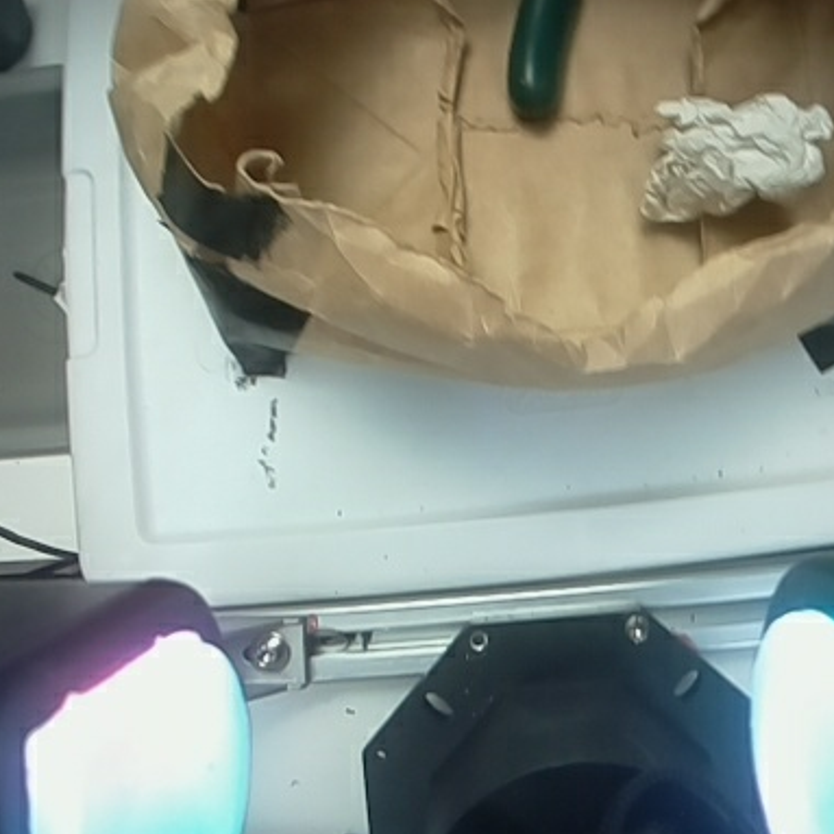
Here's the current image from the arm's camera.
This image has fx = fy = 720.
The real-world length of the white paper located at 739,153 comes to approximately fifty-six millimetres.
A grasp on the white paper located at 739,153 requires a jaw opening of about thirty-four millimetres.
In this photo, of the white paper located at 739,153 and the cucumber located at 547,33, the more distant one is the cucumber.
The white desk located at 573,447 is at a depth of two hundred eighty-one millimetres.
